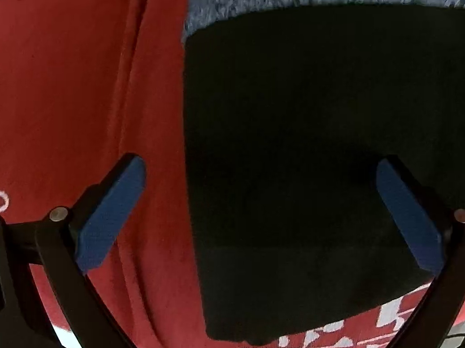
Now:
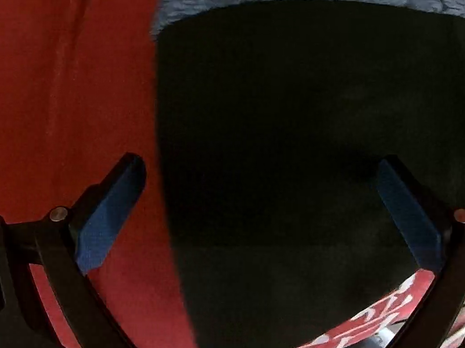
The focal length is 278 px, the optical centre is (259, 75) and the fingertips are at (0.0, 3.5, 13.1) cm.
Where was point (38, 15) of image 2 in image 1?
[102, 31]
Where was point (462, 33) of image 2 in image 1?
out of view
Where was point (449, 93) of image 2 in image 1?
out of view
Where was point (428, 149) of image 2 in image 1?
[446, 147]
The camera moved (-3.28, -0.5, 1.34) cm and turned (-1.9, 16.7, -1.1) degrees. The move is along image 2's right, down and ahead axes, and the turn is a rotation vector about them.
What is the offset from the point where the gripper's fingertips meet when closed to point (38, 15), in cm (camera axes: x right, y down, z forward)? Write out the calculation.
Match in image 1: (102, 31)
Lens distortion: too large to triangulate
Depth: about 14.2 cm
Right of the camera: about -15.1 cm
Down from the camera: about -4.1 cm
Offset = (right, down, depth) - fingertips = (-15.1, -4.1, 14.2) - (0.0, 3.5, 13.1) = (-15.1, -7.6, 1.1) cm
Between the fingers? no
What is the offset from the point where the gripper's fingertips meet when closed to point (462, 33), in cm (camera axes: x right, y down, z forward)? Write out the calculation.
Match in image 1: out of view, so can't triangulate
Depth: about 13.9 cm
Right of the camera: about 12.8 cm
Down from the camera: about -2.7 cm
Offset = (right, down, depth) - fingertips = (12.8, -2.7, 13.9) - (0.0, 3.5, 13.1) = (12.8, -6.2, 0.8) cm
Between the fingers? no
